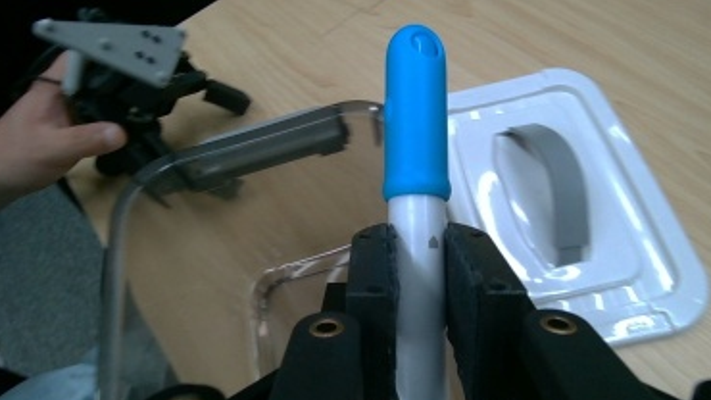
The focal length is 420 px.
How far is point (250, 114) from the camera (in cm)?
41.1
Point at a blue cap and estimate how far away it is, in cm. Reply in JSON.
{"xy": [416, 122], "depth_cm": 11.3}
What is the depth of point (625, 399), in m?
0.05
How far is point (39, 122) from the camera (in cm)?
29.2
